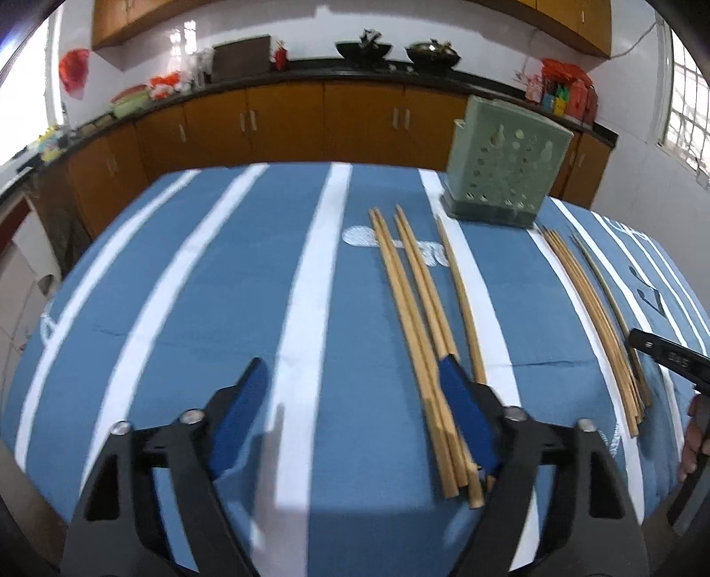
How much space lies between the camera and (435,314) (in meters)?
0.197

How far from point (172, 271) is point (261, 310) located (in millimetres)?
112

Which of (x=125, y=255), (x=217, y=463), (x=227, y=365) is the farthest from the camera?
(x=125, y=255)

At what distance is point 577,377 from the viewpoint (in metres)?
0.157

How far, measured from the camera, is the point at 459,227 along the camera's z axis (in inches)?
11.38

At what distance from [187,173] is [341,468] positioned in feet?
1.614

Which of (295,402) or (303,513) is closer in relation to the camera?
(303,513)

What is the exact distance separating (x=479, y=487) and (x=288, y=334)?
15.5cm

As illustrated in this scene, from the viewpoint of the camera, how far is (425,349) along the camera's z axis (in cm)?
17.2

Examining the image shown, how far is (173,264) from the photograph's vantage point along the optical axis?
0.226 m

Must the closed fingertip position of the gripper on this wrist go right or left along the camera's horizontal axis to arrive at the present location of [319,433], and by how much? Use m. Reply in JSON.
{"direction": "left", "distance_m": 0.019}

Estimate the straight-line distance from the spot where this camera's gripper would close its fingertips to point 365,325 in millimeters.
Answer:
61

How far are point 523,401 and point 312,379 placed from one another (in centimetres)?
14.2

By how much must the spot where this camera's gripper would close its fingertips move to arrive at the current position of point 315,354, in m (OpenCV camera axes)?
(-0.025, 0.008, 0.042)

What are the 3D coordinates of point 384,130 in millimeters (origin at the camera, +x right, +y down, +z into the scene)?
(155, -799, 1217)

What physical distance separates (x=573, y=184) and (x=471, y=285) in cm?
191.6

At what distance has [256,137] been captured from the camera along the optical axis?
1.210 m

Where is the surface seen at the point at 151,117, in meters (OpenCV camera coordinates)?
(-1.152, -0.970, 1.002)

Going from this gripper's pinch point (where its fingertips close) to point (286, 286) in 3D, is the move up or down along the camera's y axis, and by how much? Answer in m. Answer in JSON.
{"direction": "up", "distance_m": 0.037}

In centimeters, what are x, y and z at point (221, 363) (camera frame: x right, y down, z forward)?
(-8.8, 4.9, 16.2)

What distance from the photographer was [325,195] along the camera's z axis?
321 millimetres

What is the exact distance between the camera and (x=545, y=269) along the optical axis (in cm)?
24.9

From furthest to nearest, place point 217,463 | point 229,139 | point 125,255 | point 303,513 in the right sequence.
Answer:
point 229,139 > point 125,255 > point 303,513 > point 217,463

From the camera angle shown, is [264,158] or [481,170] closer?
[481,170]

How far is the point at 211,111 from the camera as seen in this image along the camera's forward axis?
106.2cm

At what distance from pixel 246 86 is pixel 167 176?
101.5 centimetres
